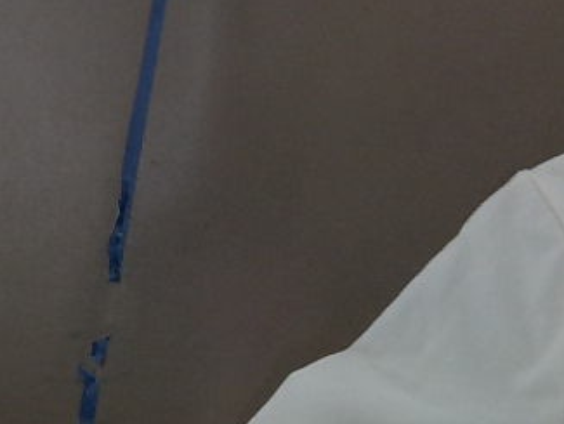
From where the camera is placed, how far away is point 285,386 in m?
0.343

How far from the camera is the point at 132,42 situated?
453 mm

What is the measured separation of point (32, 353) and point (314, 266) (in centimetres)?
15.3

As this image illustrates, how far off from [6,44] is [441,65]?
0.874 feet

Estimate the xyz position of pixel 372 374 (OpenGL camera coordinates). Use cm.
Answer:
(3.8, -6.8, -33.2)

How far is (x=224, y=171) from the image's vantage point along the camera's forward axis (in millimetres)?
399

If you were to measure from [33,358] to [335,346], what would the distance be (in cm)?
15.8

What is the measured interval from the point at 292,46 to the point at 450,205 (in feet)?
0.401

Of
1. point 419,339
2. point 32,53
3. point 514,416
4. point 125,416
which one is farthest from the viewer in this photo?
point 32,53

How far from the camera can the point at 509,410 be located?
12.17 inches

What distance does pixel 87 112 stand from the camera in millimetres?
446

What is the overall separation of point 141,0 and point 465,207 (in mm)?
228

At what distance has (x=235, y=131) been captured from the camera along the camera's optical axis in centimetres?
40.6

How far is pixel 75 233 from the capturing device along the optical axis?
417mm

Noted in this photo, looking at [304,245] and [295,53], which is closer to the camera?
[304,245]

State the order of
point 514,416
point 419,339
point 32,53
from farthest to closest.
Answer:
point 32,53, point 419,339, point 514,416

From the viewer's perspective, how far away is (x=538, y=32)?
36.9 cm

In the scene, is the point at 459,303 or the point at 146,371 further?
the point at 146,371

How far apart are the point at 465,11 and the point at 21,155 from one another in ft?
0.813

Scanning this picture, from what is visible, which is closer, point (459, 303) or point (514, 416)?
point (514, 416)

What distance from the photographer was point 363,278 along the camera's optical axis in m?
0.352

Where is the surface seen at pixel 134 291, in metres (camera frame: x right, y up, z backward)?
(-0.073, -0.039, -0.390)

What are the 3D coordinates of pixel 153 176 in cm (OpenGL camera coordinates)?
(-6.6, 1.8, -41.3)
